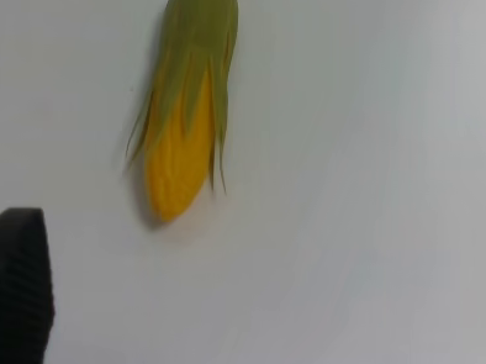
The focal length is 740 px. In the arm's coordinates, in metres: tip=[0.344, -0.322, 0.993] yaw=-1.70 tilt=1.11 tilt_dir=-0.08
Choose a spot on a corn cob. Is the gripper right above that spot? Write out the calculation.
Corn cob: at (188, 90)
Spot straight below the gripper: below the image
Gap right in the image ≈ -0.076 m
Gap up in the image ≈ 0.220 m
Image right, in the arm's axes = (cos(yaw), sin(yaw)) = (cos(-1.70), sin(-1.70)) = (-0.129, -0.992)
Image up, in the arm's axes = (-sin(yaw), cos(yaw)) = (0.992, -0.129)
Move = gap right · image right + gap up · image up = -0.076 · (-0.129, -0.992) + 0.220 · (0.992, -0.129) = (0.228, 0.047) m
Target = tip + move = (0.344, -0.322) + (0.228, 0.047) = (0.572, -0.275) m
Distance to move = √(0.228² + 0.047²) = 0.233 m
Lined up (within 0.02 m)? 0.233 ≥ 0.02, so no
